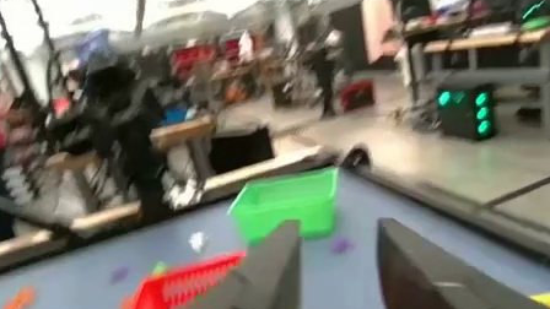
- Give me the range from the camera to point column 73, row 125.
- 0.58 m
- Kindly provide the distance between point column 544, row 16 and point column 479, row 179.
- 1.41 m
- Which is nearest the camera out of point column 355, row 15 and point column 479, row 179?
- point column 479, row 179
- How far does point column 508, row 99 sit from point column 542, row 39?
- 0.75 m
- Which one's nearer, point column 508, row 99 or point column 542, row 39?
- point column 542, row 39
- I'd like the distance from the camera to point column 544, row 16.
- 2.71 m
